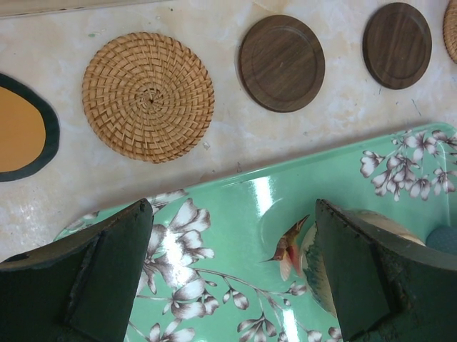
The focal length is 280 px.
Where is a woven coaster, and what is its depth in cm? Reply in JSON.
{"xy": [148, 92], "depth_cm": 23.3}
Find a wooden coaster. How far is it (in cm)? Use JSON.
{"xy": [281, 63], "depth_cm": 26.3}
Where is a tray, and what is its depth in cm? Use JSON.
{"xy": [219, 227], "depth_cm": 26.3}
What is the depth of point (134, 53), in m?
0.227
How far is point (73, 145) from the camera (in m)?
0.225
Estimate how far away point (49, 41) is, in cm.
21.3
